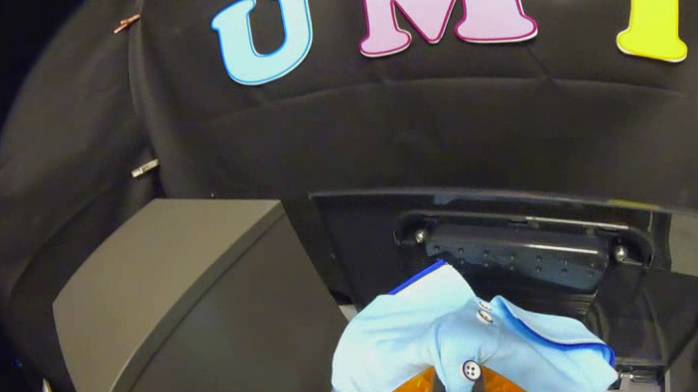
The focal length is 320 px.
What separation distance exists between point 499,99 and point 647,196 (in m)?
0.443

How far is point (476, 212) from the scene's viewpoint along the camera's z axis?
0.760 ft

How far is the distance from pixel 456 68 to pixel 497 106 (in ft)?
0.416

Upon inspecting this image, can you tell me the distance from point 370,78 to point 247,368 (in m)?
0.652

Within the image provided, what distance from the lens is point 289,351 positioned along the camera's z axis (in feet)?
1.005

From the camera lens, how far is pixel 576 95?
1.612 ft

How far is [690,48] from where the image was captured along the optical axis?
0.946 ft

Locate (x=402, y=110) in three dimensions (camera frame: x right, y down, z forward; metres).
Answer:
(0.107, -0.217, 0.683)

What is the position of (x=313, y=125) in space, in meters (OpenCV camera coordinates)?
(-0.102, -0.204, 0.804)

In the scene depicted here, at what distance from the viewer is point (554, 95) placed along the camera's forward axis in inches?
20.24

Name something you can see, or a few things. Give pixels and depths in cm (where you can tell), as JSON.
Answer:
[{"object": "black cloth wall", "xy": [456, 125], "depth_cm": 64.6}, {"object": "small metal clip", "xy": [145, 167]}, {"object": "washing machine", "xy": [208, 343], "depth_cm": 23.2}, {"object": "light blue shirt", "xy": [416, 337]}]

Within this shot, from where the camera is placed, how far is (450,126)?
653mm

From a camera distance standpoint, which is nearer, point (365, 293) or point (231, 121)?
point (365, 293)

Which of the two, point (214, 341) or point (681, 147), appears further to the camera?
point (681, 147)

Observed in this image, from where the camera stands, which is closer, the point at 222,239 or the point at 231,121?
the point at 222,239

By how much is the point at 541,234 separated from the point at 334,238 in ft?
0.666

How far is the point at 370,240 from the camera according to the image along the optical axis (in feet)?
1.004

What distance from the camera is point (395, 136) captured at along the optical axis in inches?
28.49
